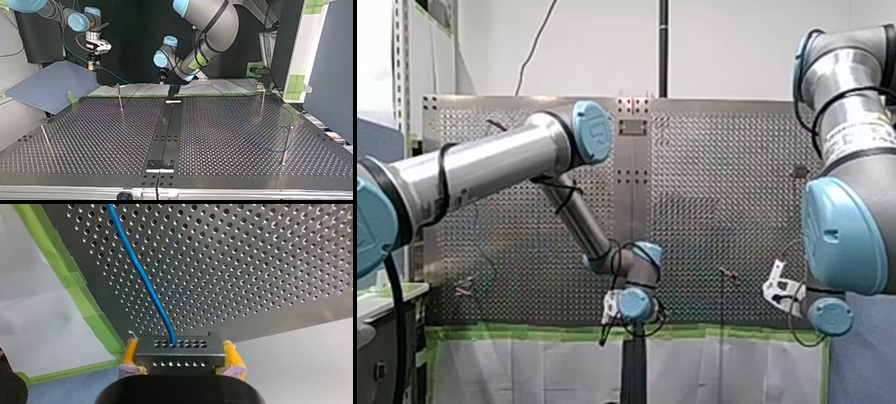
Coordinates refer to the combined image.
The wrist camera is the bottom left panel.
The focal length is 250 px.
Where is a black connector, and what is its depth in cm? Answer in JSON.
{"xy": [177, 351], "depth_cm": 11.3}
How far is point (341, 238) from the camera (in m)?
0.368
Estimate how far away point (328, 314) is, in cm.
45.4
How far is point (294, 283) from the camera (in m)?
0.416
